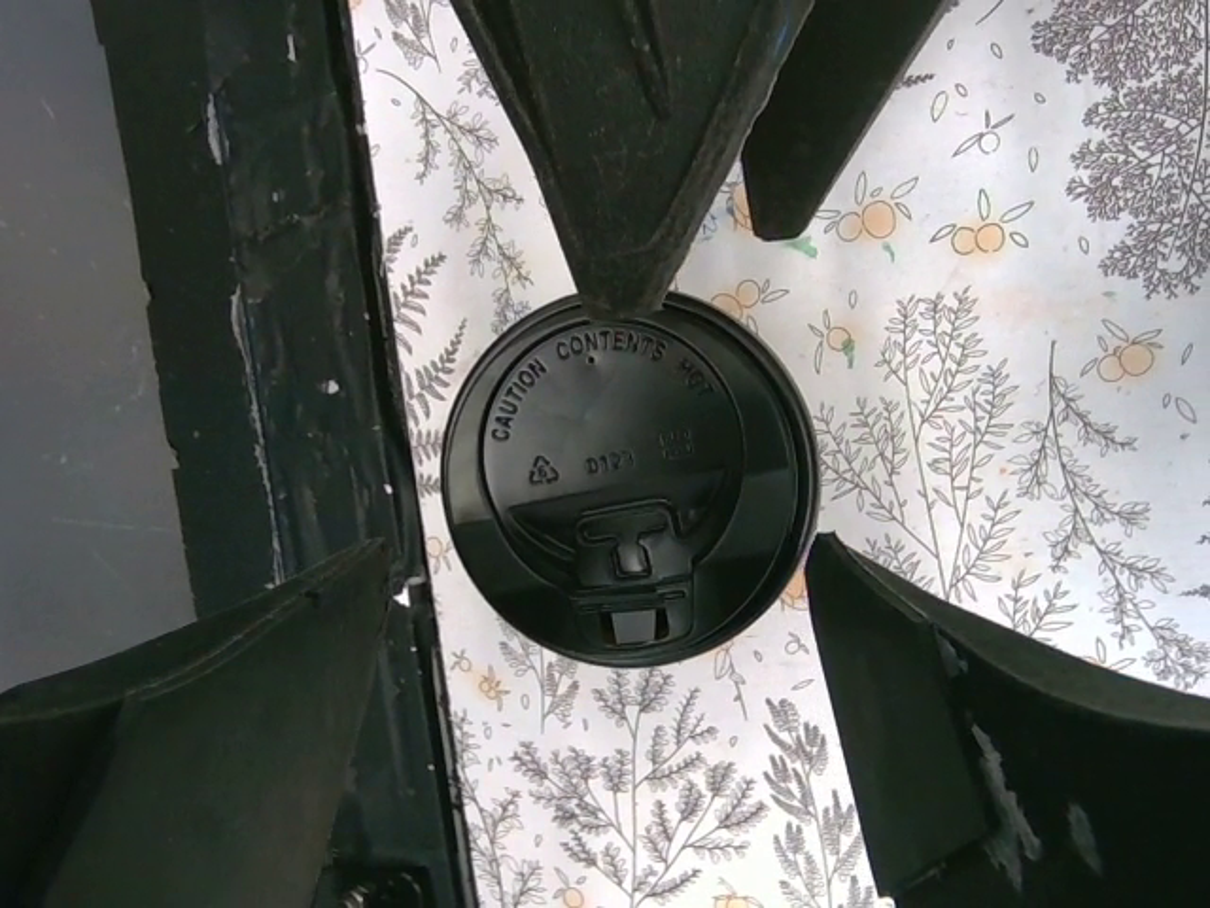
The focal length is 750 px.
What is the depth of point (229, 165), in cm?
33.5
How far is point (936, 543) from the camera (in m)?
0.26
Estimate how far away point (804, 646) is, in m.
0.28
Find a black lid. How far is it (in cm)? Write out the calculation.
Pixel: (632, 483)
Opposite edges: (443, 487), (815, 473)
Apparent size = sqrt((815 - 443)^2 + (487 - 473)^2) = 372 px
True size: about 8.4 cm
Depth = focal length * true size / apparent size = 750 * 8.4 / 372 = 16.9 cm
